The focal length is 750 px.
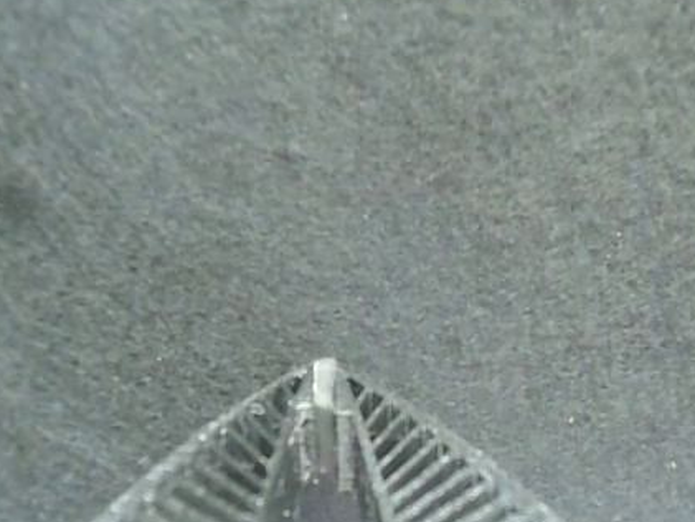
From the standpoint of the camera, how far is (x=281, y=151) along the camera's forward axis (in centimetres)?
15.5

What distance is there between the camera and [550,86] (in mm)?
155

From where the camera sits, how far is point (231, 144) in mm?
155

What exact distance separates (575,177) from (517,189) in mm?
12

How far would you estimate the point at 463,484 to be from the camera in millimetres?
93

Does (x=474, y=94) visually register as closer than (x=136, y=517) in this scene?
No

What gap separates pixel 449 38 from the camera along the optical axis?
15.5 cm

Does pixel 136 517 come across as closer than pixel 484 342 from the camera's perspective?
Yes

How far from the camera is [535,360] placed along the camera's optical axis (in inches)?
6.05

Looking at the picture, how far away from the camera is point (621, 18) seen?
155 mm

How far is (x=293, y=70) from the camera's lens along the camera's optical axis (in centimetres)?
15.6

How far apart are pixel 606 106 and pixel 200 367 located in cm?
10.0

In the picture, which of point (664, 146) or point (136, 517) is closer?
point (136, 517)

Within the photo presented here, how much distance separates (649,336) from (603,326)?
10 mm

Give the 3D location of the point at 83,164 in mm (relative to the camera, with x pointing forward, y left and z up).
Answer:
(156, 53, 19)

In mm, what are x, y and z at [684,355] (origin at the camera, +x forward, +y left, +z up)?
(153, -71, -20)

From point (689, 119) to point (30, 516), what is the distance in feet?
0.517

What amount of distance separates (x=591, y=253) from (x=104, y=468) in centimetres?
10.9

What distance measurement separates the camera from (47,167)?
0.156 metres

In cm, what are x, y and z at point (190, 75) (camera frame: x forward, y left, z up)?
(15.6, 3.2, 3.8)

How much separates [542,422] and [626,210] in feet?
0.156
